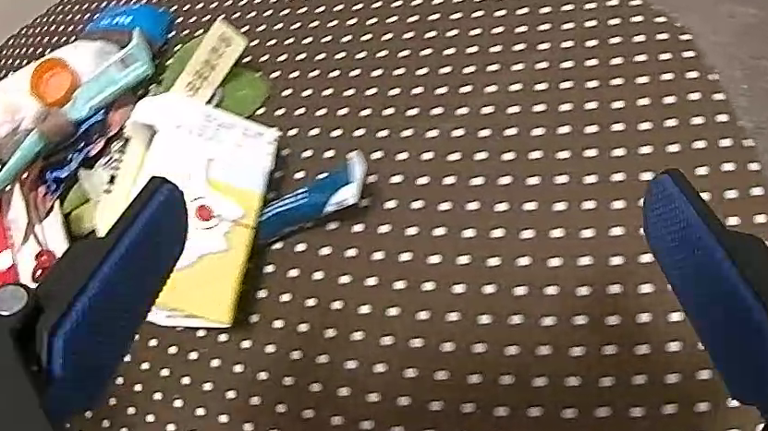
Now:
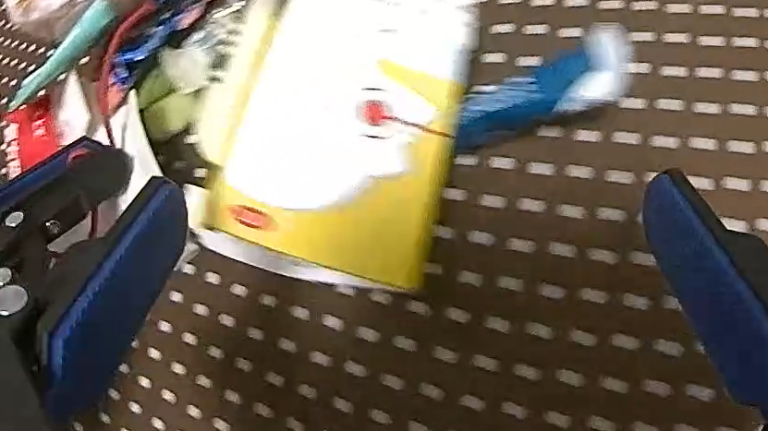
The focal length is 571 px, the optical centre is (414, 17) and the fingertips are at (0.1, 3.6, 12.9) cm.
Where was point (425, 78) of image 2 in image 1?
[238, 190]
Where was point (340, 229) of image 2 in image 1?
[185, 289]
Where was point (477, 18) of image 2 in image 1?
[277, 149]
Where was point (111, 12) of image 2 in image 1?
[42, 141]
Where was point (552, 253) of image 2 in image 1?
[333, 307]
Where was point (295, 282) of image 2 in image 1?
[163, 327]
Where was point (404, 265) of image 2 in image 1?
[224, 313]
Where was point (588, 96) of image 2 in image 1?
[342, 201]
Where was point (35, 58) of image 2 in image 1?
out of view
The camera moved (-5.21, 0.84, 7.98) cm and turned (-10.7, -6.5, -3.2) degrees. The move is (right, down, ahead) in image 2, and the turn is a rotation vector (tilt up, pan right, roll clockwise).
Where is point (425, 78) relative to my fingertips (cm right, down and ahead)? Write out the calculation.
Same point in image 1: (238, 190)
Lens distortion: too large to triangulate
Estimated depth ≈ 15.9 cm
Right of the camera = (x − centre x) × depth ÷ focal length = (425 − 414) × 15.9 ÷ 571 = 0.3 cm
Down from the camera = (y − centre y) × depth ÷ focal length = (78 − 17) × 15.9 ÷ 571 = 1.7 cm
From the fingertips = (right, down, depth) − fingertips = (0.3, 1.7, 15.9) − (0.1, 3.6, 12.9) = (0.2, -1.9, 3.0) cm
If I closed now, would that point be between the fingertips? no
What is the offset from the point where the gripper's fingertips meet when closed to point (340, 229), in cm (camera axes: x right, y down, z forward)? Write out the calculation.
Same point in image 1: (185, 289)
Lens distortion: too large to triangulate
Estimated depth ≈ 13.4 cm
Right of the camera ≈ -1.8 cm
Down from the camera ≈ 5.3 cm
From the fingertips = (right, down, depth) − fingertips = (-1.8, 5.3, 13.4) − (0.1, 3.6, 12.9) = (-1.9, 1.7, 0.5) cm
If I closed now, would that point be between the fingertips? maybe
